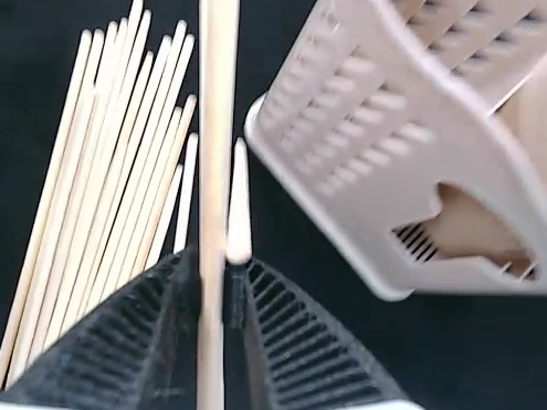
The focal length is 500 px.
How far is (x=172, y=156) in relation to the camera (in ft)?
0.914

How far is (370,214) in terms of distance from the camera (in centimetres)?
24.3

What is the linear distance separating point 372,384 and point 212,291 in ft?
0.173

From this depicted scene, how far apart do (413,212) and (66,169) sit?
177 mm

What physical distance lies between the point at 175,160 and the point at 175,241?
0.045 m

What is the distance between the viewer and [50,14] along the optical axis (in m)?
0.277

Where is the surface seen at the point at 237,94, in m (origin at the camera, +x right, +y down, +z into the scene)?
(-0.022, -0.066, 0.295)

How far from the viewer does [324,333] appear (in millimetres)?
102

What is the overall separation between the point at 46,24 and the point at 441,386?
0.304 m

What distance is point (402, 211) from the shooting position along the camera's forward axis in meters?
0.219

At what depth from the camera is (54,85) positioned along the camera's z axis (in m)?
0.271

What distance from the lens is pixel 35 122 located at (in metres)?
0.265

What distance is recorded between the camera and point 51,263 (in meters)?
0.254

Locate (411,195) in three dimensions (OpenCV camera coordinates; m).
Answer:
(0.055, -0.004, 0.205)

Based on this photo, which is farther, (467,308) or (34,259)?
(467,308)

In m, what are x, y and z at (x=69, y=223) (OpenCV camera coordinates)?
(-0.108, 0.010, 0.259)

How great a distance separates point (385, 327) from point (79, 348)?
8.98 inches

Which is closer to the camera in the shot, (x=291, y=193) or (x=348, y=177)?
(x=348, y=177)

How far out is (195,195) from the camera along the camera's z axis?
0.916 ft

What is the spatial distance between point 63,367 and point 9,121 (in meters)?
0.215
